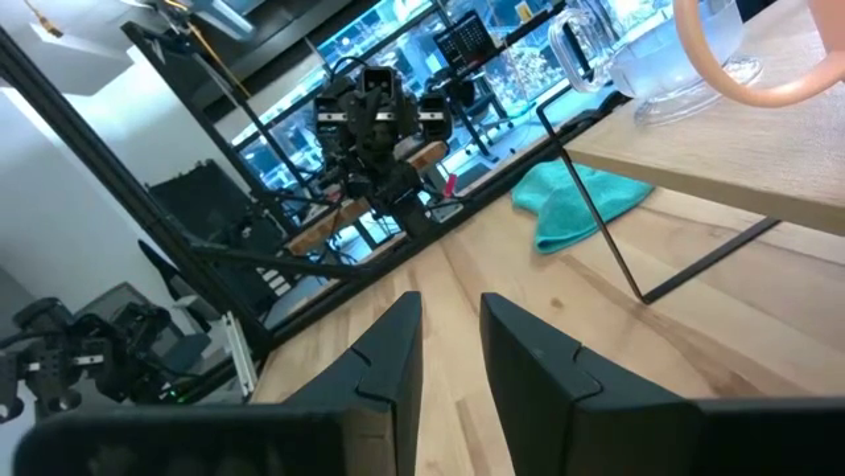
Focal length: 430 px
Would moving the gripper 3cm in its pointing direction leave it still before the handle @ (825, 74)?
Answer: yes
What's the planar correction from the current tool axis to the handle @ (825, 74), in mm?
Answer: Shift 113mm to the right and 57mm up.
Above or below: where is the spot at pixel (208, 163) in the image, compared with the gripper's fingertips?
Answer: The spot at pixel (208, 163) appears above the gripper's fingertips in the image.
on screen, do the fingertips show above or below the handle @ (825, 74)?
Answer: In the frame, the fingertips are below the handle @ (825, 74).
